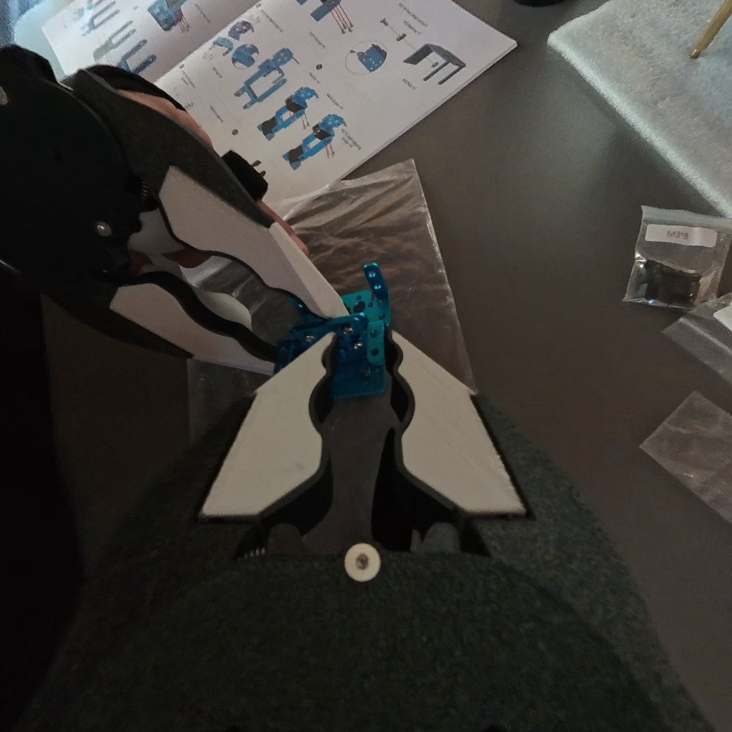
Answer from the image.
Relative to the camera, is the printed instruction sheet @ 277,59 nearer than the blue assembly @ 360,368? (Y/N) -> N
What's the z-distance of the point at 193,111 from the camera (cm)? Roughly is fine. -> roughly 26 cm
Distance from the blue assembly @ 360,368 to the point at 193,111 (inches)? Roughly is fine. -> roughly 11 in
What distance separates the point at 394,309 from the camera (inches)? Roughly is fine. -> roughly 7 in
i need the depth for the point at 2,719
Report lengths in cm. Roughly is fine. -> roughly 15 cm
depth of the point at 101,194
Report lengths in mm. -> roughly 118 mm
